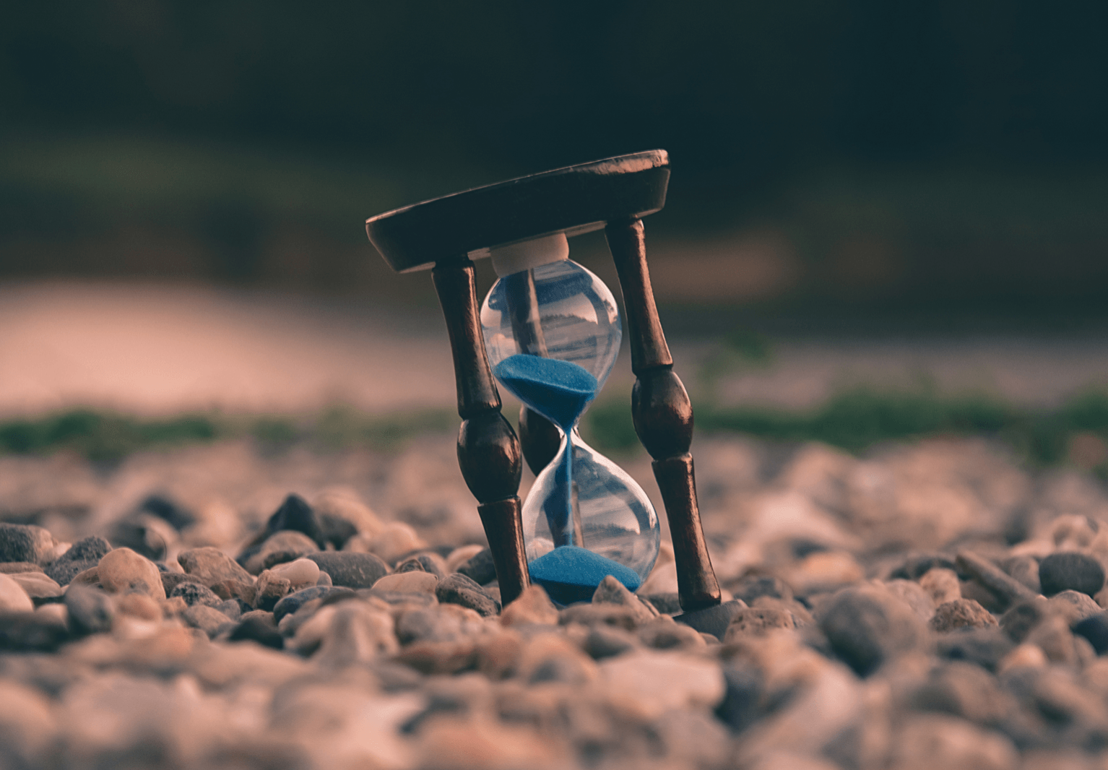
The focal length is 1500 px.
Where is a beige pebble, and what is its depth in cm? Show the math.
Position in the image: (130, 574)
Opposite edges: (100, 563), (164, 587)
Size in pixels = √((164 − 100)² + (587 − 563)²) = 68 px
Real size ≈ 2.0 cm
Distance = focal length × real size ÷ size in pixels = 1500 × 2.0 ÷ 68 = 44.1 cm
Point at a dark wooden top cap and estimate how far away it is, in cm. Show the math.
Position in the image: (521, 209)
Opposite edges: (373, 243), (667, 176)
Size in pixels = √((667 − 373)² + (243 − 176)²) = 302 px
Real size ≈ 8.8 cm
Distance = focal length × real size ÷ size in pixels = 1500 × 8.8 ÷ 302 = 43.7 cm
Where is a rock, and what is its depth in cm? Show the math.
Position in the image: (661, 682)
Opposite edges: (602, 678), (724, 684)
Size in pixels = √((724 − 602)² + (684 − 678)²) = 122 px
Real size ≈ 2.8 cm
Distance = focal length × real size ÷ size in pixels = 1500 × 2.8 ÷ 122 = 34.4 cm
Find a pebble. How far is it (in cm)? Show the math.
Position in the image: (869, 627)
Opposite edges: (817, 617), (925, 638)
Size in pixels = √((925 − 817)² + (638 − 617)²) = 110 px
Real size ≈ 2.7 cm
Distance = focal length × real size ÷ size in pixels = 1500 × 2.7 ÷ 110 = 36.8 cm
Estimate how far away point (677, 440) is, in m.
0.454
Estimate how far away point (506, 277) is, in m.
0.460
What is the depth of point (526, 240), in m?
0.444
